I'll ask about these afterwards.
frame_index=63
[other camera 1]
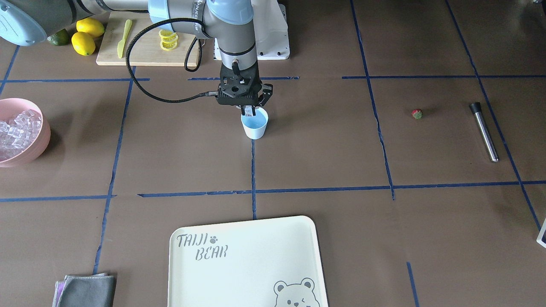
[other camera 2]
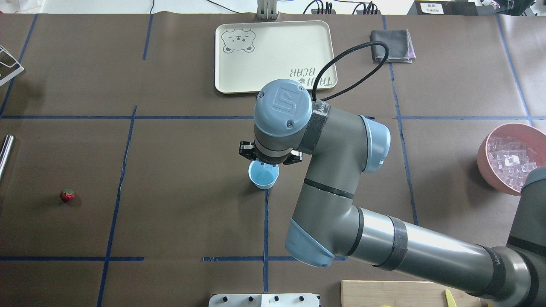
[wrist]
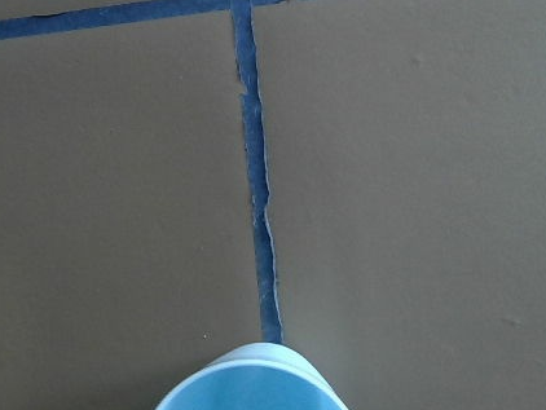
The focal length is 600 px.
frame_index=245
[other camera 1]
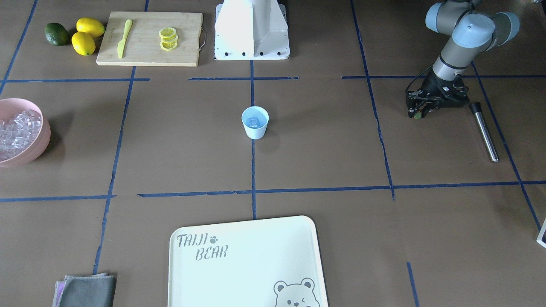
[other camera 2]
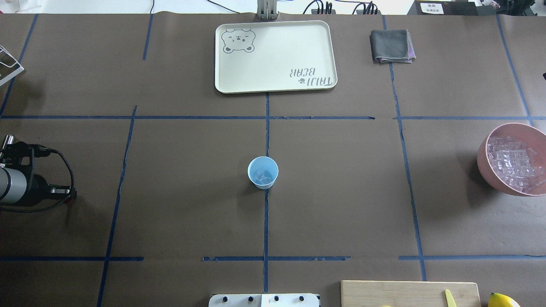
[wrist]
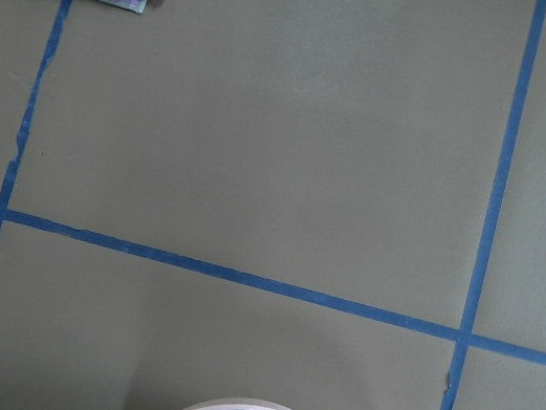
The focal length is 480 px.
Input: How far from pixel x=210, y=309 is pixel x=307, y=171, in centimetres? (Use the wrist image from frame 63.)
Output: roughly 7.9 centimeters
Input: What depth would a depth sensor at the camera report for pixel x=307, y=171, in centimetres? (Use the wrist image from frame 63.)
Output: Close to 28.2 centimeters.
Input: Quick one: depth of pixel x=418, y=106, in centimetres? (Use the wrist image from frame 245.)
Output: Close to 41.7 centimeters.
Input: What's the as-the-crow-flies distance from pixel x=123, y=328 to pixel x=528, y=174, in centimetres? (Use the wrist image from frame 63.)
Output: About 20.0 centimeters.
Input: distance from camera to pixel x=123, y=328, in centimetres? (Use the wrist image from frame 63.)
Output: Somewhere near 28.2 centimeters.
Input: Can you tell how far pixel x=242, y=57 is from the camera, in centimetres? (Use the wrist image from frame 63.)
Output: Somewhere near 28.4 centimeters.
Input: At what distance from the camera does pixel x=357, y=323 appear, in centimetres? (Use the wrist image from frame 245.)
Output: I'd say 40.5 centimeters.
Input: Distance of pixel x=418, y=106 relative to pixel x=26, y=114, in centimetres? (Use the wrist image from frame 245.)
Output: Around 33.9 centimeters, point to point.
